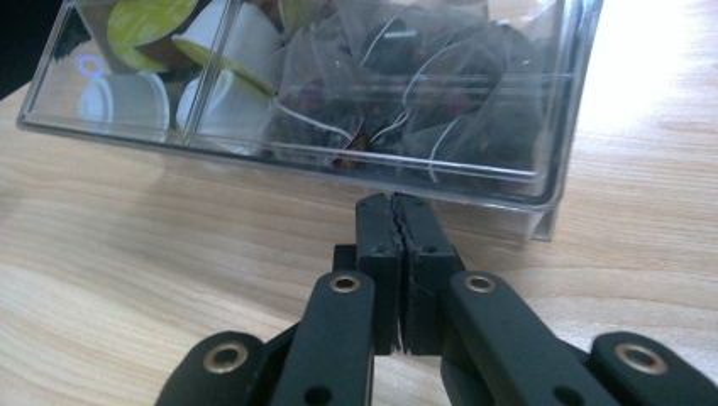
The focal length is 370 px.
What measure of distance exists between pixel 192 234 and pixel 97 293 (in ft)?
0.200

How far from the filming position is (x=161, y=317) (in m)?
0.189

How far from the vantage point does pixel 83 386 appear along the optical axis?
0.174 metres

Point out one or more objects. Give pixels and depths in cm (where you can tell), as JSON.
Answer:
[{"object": "organiser box", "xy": [542, 109]}, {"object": "worktop", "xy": [651, 76], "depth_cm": 21.7}]

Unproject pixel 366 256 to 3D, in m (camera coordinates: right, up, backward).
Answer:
(0.002, -0.012, -0.079)

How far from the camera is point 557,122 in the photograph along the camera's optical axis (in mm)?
94

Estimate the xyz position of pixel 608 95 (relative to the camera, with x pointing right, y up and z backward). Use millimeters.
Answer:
(148, 63, -216)

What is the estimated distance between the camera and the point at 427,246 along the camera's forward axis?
82 millimetres

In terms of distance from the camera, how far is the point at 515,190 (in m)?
0.092

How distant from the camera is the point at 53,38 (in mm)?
207

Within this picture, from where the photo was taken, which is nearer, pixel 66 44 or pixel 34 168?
pixel 66 44

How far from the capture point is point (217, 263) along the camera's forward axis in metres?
0.204

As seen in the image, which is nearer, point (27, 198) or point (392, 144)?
point (392, 144)

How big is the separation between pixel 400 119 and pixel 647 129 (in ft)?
0.479

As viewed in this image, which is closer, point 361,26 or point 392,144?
point 392,144

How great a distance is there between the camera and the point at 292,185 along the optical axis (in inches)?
8.93

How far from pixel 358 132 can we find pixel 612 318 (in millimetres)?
120

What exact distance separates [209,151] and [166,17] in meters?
0.092
